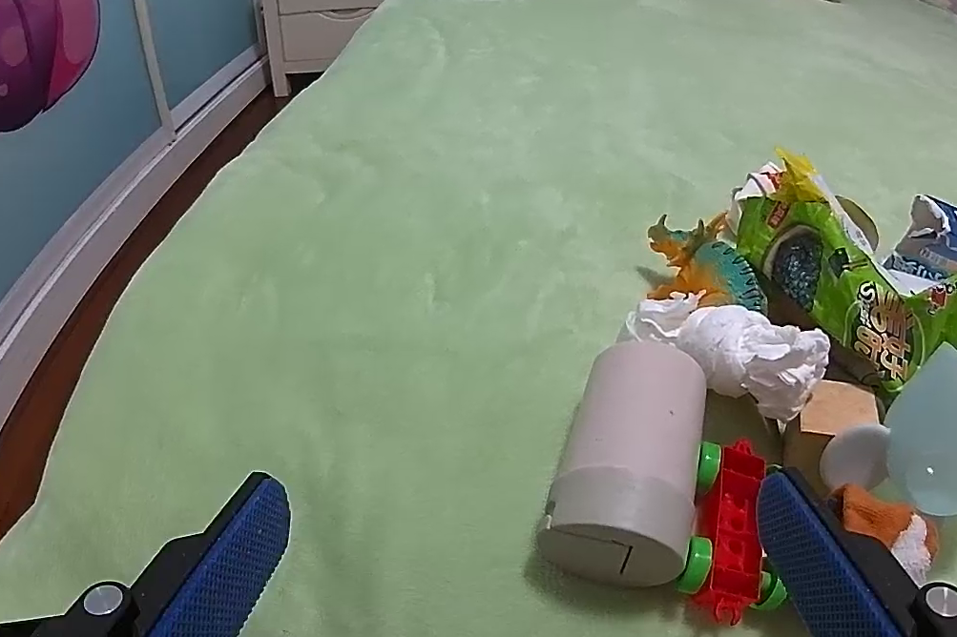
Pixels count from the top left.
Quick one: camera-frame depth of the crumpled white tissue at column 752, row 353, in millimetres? 213 mm
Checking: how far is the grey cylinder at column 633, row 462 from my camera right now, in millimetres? 181 mm
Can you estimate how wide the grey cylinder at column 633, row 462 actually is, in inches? 1.8 in
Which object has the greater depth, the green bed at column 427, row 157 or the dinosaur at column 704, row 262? the green bed
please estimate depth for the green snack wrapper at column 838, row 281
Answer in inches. 8.8 in
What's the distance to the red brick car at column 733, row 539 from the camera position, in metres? 0.190 m
